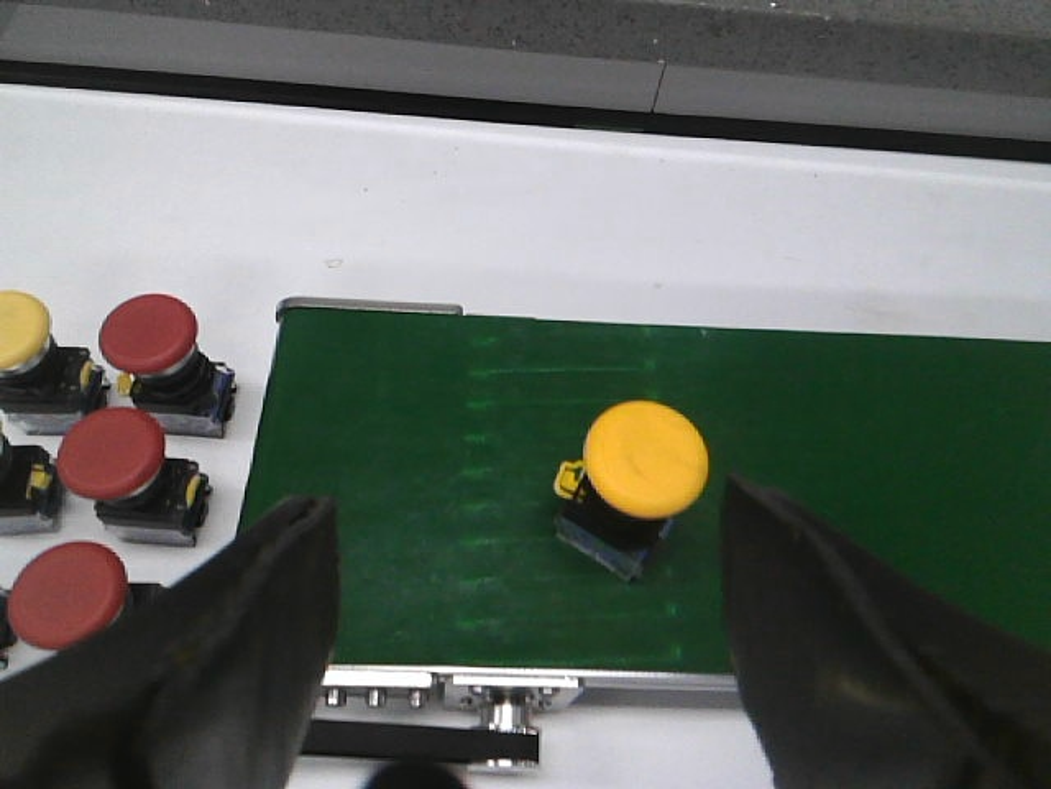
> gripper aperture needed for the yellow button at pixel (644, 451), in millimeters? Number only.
40
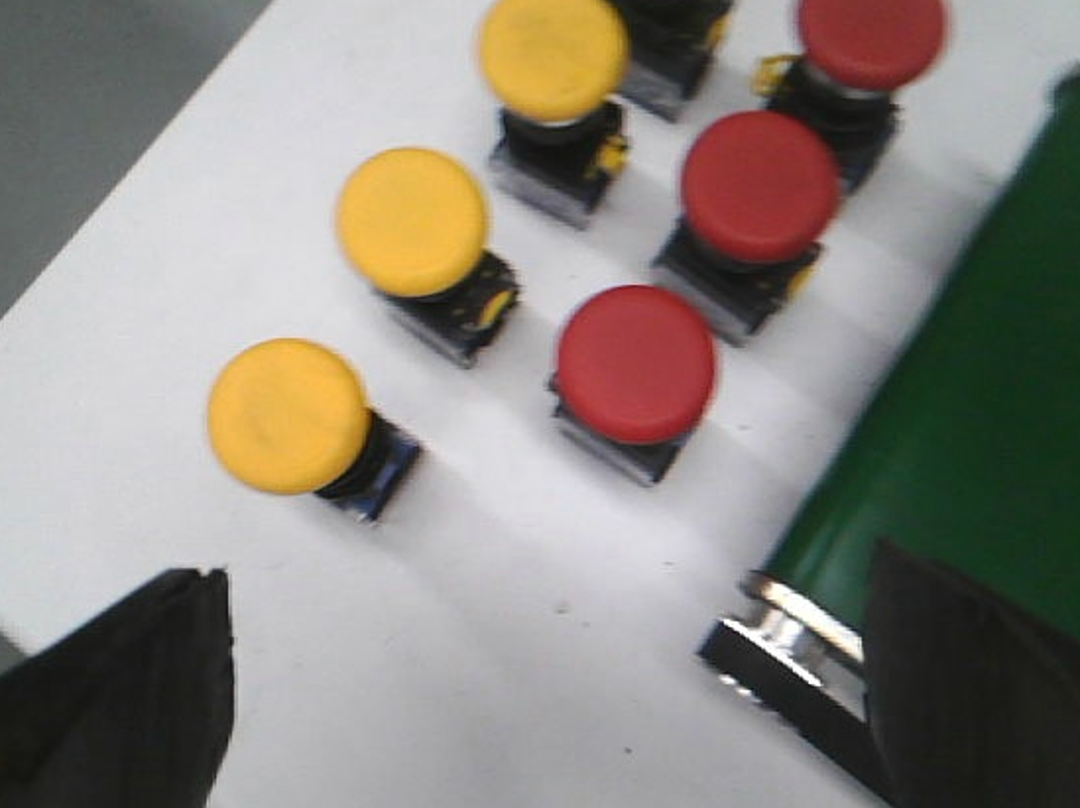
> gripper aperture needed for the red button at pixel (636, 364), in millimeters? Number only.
36
